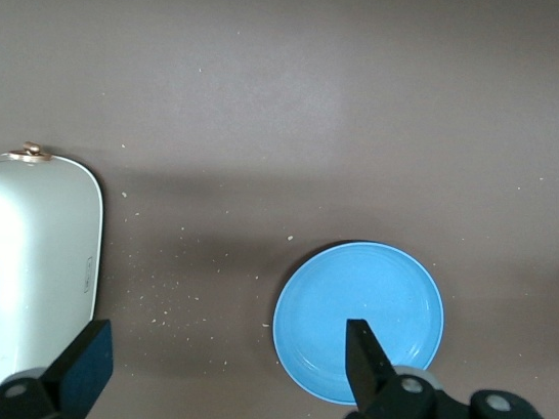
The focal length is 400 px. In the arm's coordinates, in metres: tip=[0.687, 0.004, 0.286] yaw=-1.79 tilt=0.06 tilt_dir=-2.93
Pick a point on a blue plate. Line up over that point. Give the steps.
Blue plate: at (351, 281)
Where the gripper would land: (240, 195)
Error right in the picture ≈ 0.128 m
Error up in the picture ≈ -0.104 m
Picture right, in the arm's axes = (cos(yaw), sin(yaw)) = (cos(-1.79), sin(-1.79)) = (-0.217, -0.976)
Picture up, in the arm's axes = (-sin(yaw), cos(yaw)) = (0.976, -0.217)
Move = error right · picture right + error up · picture up = 0.128 · (-0.217, -0.976) + (-0.104) · (0.976, -0.217) = (-0.129, -0.102) m
New position = tip + move = (0.687, 0.004) + (-0.129, -0.102) = (0.558, -0.098) m
Distance to move = √((-0.129)² + (-0.102)²) = 0.164 m
Lined up before the move (within 0.02 m)? 0.164 ≥ 0.02, so no
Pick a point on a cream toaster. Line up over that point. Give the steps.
Cream toaster: at (16, 255)
Where the gripper would land: (240, 195)
Error right in the picture ≈ -0.165 m
Error up in the picture ≈ -0.010 m
Picture right, in the arm's axes = (cos(yaw), sin(yaw)) = (cos(-1.79), sin(-1.79)) = (-0.217, -0.976)
Picture up, in the arm's axes = (-sin(yaw), cos(yaw)) = (0.976, -0.217)
Move = error right · picture right + error up · picture up = -0.165 · (-0.217, -0.976) + (-0.010) · (0.976, -0.217) = (0.026, 0.163) m
New position = tip + move = (0.687, 0.004) + (0.026, 0.163) = (0.713, 0.167) m
Distance to move = √(0.026² + 0.163²) = 0.165 m
Lined up before the move (within 0.02 m)? 0.165 ≥ 0.02, so no
